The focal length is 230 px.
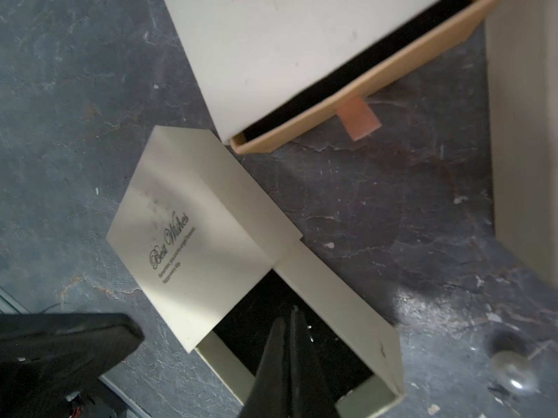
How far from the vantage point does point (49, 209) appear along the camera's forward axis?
24.5 cm

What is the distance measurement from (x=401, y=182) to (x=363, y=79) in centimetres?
4.8

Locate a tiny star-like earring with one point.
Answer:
[311,333]

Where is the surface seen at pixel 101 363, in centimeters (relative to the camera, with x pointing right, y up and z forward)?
(-6.2, -5.1, 8.6)

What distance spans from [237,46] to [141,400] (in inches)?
12.02

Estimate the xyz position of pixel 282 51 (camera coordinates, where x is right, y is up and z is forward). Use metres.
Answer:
(0.001, 0.049, 0.077)

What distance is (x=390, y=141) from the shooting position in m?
0.099

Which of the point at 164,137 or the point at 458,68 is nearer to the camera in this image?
the point at 458,68

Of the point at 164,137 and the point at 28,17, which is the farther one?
the point at 28,17

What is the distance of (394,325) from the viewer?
0.114m

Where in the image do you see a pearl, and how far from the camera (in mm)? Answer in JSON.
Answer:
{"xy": [511, 365], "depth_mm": 89}

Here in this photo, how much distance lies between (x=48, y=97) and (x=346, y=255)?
27.2 centimetres

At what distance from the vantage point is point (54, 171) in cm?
22.5

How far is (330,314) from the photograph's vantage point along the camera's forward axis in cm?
9.6

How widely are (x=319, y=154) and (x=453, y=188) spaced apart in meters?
0.058

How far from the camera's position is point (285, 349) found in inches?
3.08

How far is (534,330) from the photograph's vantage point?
0.296 ft

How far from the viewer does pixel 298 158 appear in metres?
0.118

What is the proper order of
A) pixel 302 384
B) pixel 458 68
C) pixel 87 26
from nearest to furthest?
pixel 302 384
pixel 458 68
pixel 87 26

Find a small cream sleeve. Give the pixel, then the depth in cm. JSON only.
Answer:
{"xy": [193, 235], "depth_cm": 11.0}
